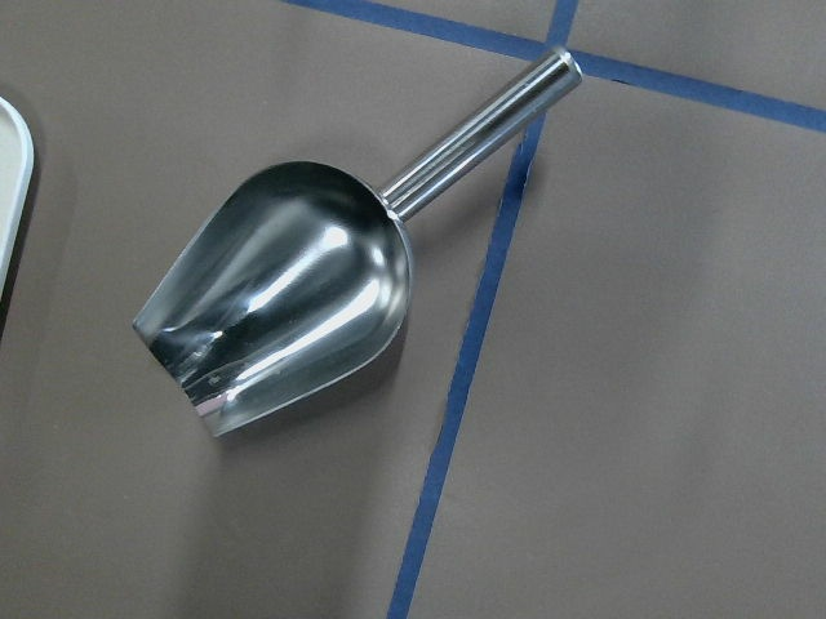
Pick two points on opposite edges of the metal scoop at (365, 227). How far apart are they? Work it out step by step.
Actual span ≈ 23.2 cm
Edges: (170, 375), (577, 68)
Span in the image = √((577 − 170)² + (375 − 68)²) = 510 px
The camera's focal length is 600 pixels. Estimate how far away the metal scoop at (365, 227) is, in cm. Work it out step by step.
Distance from the camera = focal length × actual span ÷ span in the image = 600 × 23.2 ÷ 510 = 27.3 cm
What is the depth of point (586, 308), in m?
0.295
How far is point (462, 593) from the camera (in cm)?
30.5
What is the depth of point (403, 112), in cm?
29.8
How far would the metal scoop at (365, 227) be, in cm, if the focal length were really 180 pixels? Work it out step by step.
Distance from the camera = focal length × actual span ÷ span in the image = 180 × 23.2 ÷ 510 = 8.2 cm
